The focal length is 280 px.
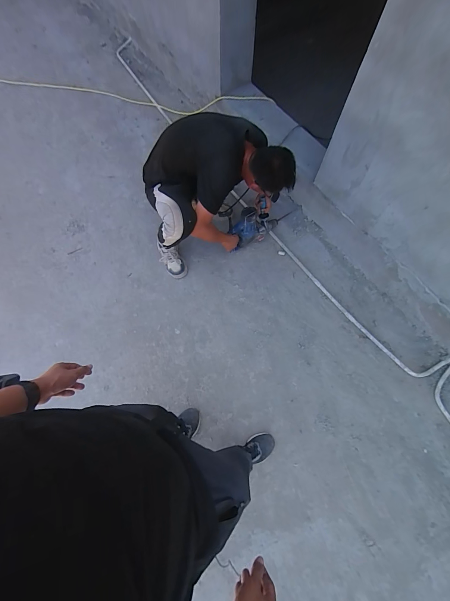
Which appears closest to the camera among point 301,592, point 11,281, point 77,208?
point 301,592

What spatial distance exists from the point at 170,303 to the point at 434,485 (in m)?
1.56

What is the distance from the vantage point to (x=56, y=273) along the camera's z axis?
5.457 feet

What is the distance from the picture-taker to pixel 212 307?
157.6cm

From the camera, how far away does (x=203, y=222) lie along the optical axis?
4.154ft

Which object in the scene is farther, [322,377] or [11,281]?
[11,281]

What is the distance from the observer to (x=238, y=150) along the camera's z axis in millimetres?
1175

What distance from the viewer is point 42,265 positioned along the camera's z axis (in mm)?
1683

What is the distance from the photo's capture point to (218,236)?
4.426ft

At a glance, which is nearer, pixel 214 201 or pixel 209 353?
pixel 214 201

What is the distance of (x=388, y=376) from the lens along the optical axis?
4.724ft

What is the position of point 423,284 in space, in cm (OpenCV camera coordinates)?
(95.9, -7.8, 133.0)

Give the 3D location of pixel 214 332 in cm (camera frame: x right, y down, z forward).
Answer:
(-5.7, 17.7, 153.0)

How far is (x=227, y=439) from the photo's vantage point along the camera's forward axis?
1328mm

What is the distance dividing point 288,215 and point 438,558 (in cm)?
181.0

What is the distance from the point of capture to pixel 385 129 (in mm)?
1081

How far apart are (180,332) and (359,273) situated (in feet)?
3.65

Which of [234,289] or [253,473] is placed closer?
[253,473]

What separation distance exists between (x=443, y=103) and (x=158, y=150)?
43.48 inches

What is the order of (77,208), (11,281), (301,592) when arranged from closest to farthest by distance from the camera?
(301,592) < (11,281) < (77,208)

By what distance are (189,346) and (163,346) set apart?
14.2 centimetres

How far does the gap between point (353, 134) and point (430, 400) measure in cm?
132.6

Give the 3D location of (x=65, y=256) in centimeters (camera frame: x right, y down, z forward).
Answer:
(-98.6, -26.9, 170.1)
